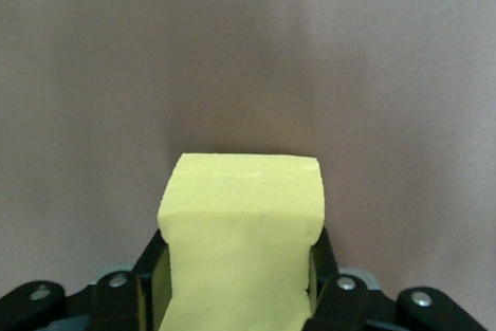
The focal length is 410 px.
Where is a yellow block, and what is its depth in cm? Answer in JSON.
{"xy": [240, 217], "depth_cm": 13.6}
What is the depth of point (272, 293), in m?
0.140
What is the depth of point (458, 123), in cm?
18.1
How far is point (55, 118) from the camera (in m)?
0.205
